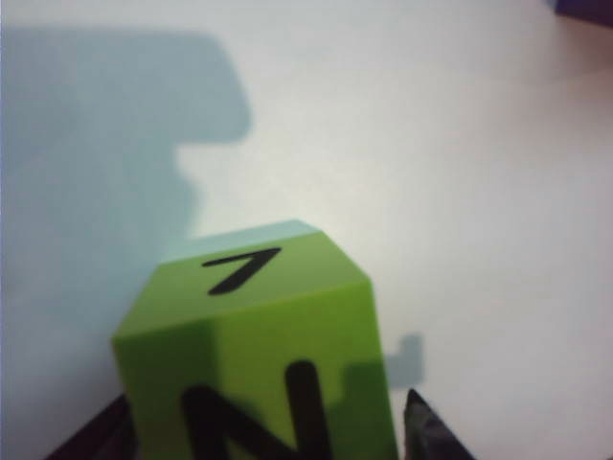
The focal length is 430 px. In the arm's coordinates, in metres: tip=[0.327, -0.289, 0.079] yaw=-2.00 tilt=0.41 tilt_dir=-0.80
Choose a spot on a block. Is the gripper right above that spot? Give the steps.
Block: pixel (247, 349)
Where the gripper would land: (272, 405)
Error right in the picture: about -0.005 m
Error up in the picture: about 0.016 m
Picture right, in the arm's axes = (cos(yaw), sin(yaw)) = (cos(-2.00), sin(-2.00)) = (-0.416, -0.909)
Picture up, in the arm's axes = (-sin(yaw), cos(yaw)) = (0.909, -0.416)
Move = error right * picture right + error up * picture up = -0.005 * (-0.416, -0.909) + 0.016 * (0.909, -0.416) = (0.017, -0.002) m
Target = tip + move = (0.327, -0.289) + (0.017, -0.002) = (0.344, -0.291) m
Distance to move = sqrt(0.017^2 + (-0.002)^2) = 0.017 m
Lined up (within 0.02 m)? 0.017 < 0.02, so yes
